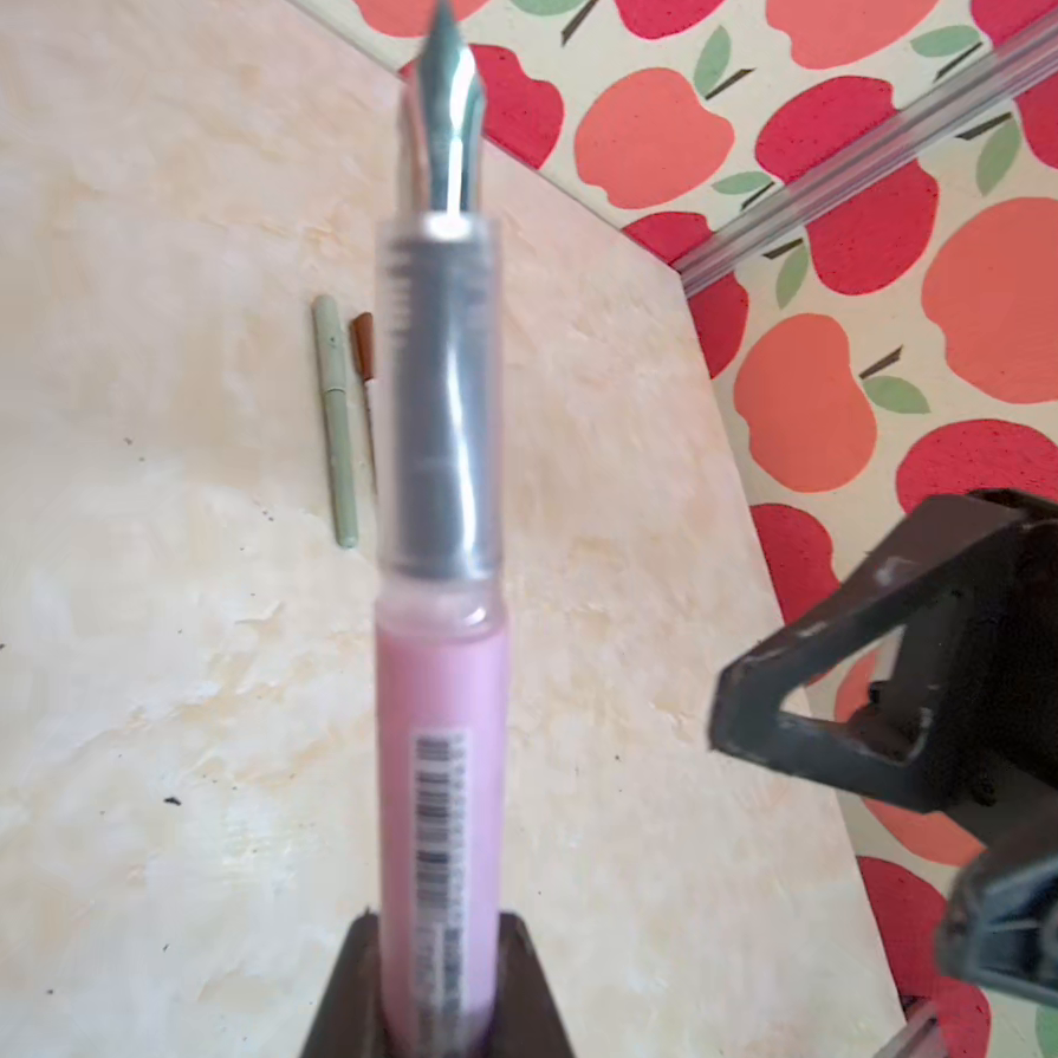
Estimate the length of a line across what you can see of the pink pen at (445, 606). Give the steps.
Actual size ≈ 1.0 cm
Edges: (377, 606), (502, 606)
Size in pixels = 502 - 377 = 125 px
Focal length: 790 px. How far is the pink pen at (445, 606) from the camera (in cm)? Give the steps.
Distance = focal length · actual size / size in pixels = 790 · 1.0 / 125 = 6.3 cm
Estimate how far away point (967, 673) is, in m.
0.17
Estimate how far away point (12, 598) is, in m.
0.28
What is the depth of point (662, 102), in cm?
73.8
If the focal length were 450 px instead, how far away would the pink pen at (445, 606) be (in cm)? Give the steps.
Distance = focal length · actual size / size in pixels = 450 · 1.0 / 125 = 3.6 cm
